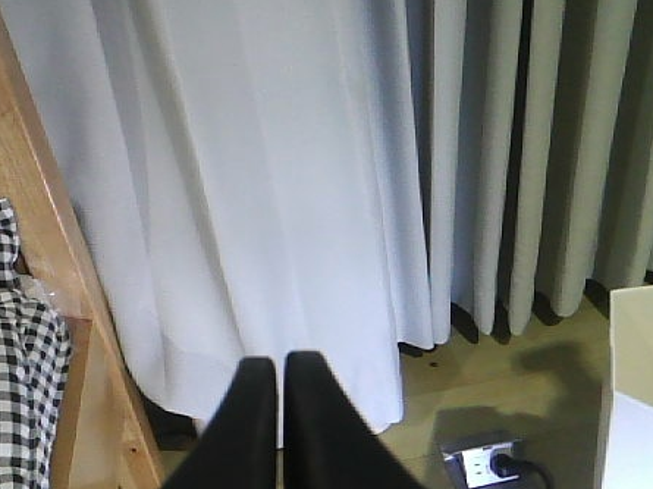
how far away is the spot at (369,41) from the camera in this shot
In inches, please. Just the number.
Answer:
38.8
Which of the spot at (11,367) and the spot at (325,435) is the camera farther from?
Answer:
spot at (11,367)
40 inches — is the spot at (138,8) closer than that to the camera?
Answer:
yes
